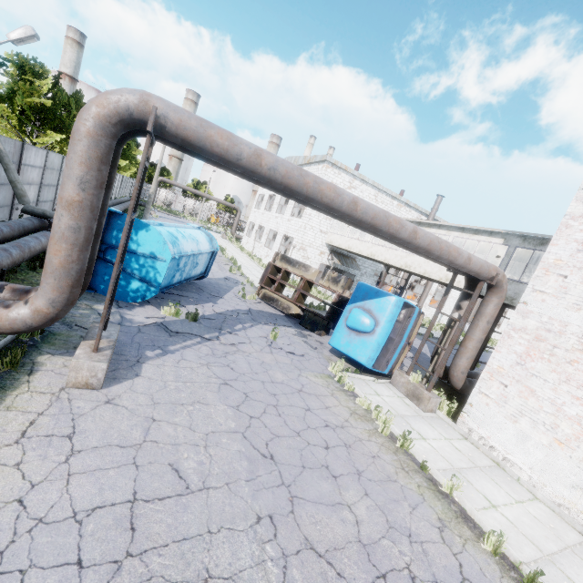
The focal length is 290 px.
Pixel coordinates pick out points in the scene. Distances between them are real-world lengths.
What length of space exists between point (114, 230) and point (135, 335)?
3.59 m

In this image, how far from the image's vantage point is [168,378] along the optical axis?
6695 millimetres

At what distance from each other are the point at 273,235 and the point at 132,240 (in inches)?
1416

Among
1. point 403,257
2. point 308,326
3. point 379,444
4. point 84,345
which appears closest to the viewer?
point 84,345

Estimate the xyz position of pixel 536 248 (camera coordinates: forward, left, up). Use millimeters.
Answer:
(12391, -10397, 1839)

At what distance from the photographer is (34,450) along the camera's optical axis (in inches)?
160

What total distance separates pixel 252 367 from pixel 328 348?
4971 millimetres

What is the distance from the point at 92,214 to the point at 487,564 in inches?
351

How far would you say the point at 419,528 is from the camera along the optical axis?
514cm

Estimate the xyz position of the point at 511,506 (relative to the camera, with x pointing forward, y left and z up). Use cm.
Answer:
(663, -501, -490)

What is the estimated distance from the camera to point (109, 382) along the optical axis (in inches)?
232

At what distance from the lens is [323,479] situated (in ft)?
17.9

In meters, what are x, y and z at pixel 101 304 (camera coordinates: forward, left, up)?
(9.05, 5.90, -0.41)

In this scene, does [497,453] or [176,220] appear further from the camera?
[176,220]

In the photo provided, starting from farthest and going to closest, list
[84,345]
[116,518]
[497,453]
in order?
[497,453], [84,345], [116,518]

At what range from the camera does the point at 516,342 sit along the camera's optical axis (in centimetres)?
874

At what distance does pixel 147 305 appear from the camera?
395 inches

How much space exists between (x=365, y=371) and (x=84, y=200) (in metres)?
10.5

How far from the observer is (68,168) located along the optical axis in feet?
15.0

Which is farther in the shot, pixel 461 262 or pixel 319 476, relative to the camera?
pixel 461 262

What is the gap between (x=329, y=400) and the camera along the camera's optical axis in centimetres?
839

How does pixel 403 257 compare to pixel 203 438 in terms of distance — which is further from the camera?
pixel 403 257

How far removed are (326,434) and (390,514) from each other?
1.97 metres
